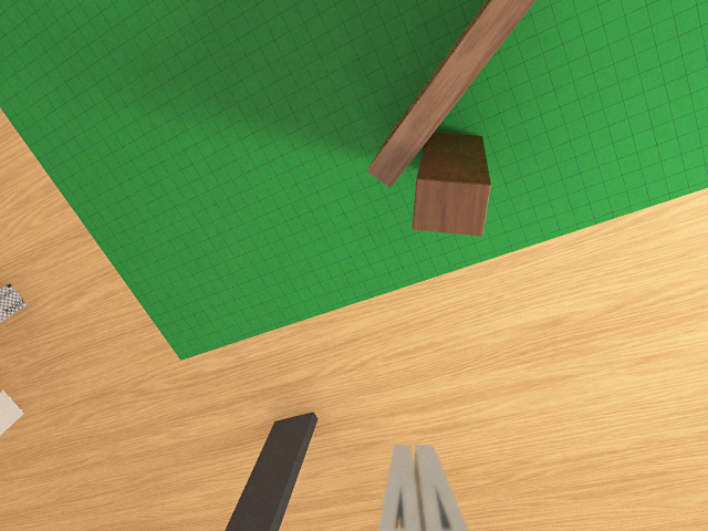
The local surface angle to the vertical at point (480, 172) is 0°.
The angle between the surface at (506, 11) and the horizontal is 0°.
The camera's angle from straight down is 29°.
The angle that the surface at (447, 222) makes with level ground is 0°.
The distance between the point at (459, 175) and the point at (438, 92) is 7 cm.
